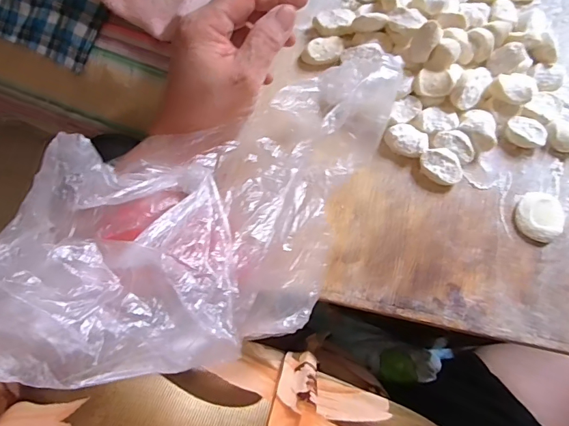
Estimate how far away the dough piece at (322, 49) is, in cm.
37.6
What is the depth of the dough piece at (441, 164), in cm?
33.6
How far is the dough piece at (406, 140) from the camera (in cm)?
34.3
